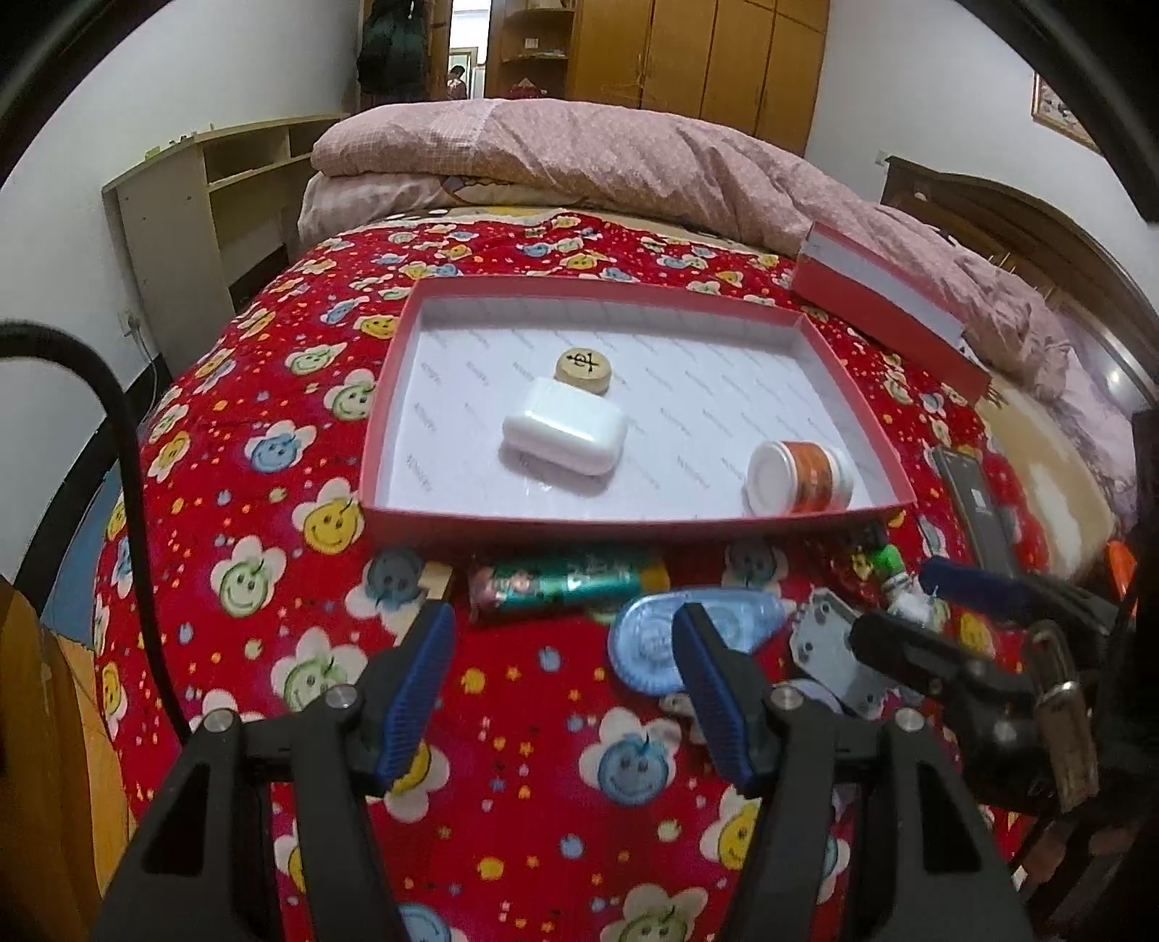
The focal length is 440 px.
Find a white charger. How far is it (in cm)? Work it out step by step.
Position in the image: (561, 423)
Endpoints: (519, 408), (622, 447)
Apparent span = √((622 − 519)² + (447 − 408)²) = 110 px
Real span ≈ 5.1 cm
Depth = focal length × real span / apparent span = 440 × 5.1 / 110 = 20.4 cm
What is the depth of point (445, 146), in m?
0.538
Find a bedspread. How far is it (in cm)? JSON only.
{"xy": [500, 832], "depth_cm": 12.4}
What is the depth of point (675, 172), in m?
0.590
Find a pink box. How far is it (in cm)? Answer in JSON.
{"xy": [710, 377], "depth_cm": 26.7}
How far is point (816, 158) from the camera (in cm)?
194.0
